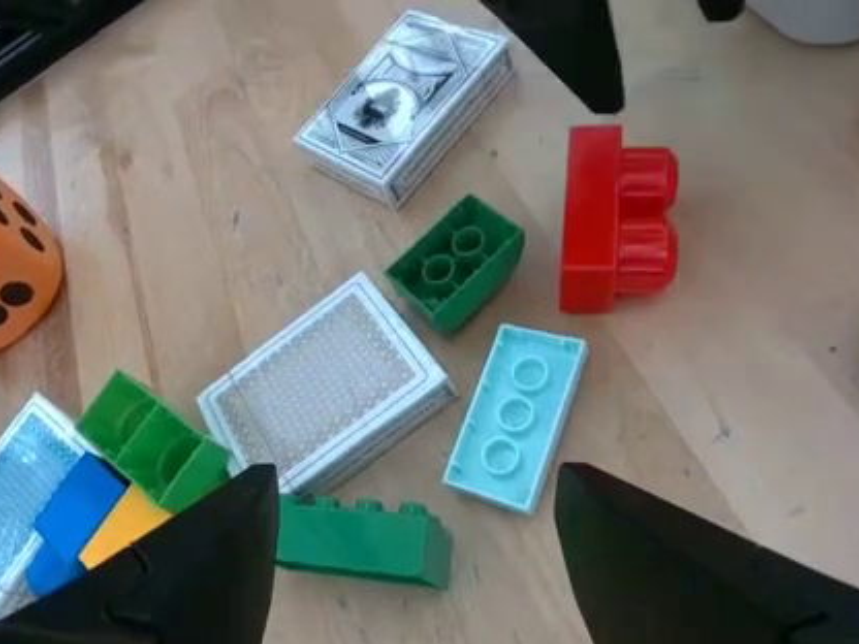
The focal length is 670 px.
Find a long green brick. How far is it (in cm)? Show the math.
Position in the image: (374, 543)
Edge pixels: (361, 576), (369, 500)
Size in pixels = sqrt((369 - 361)^2 + (576 - 500)^2) = 76 px
True size ≈ 2.5 cm
Distance = focal length * true size / size in pixels = 670 * 2.5 / 76 = 22.0 cm
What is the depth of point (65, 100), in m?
0.47
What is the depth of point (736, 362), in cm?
22.2
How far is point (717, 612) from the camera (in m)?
0.07
